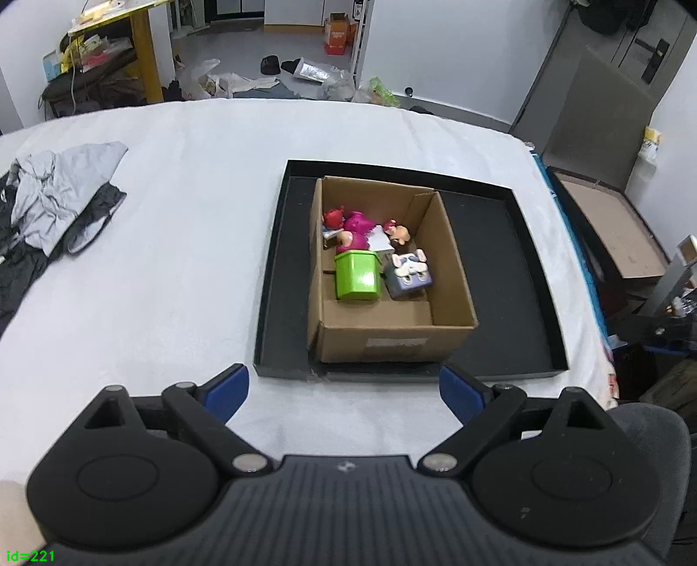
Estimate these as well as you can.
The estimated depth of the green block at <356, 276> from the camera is 36 cm.
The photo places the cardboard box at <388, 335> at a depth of 29 cm.
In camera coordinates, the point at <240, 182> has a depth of 51 cm.
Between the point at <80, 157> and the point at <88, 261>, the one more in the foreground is the point at <88, 261>.
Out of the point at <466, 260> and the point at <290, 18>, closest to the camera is the point at <466, 260>.
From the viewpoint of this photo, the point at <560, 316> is 45 cm away.
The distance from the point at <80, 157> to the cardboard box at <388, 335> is 71 cm.
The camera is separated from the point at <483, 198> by 56 cm.
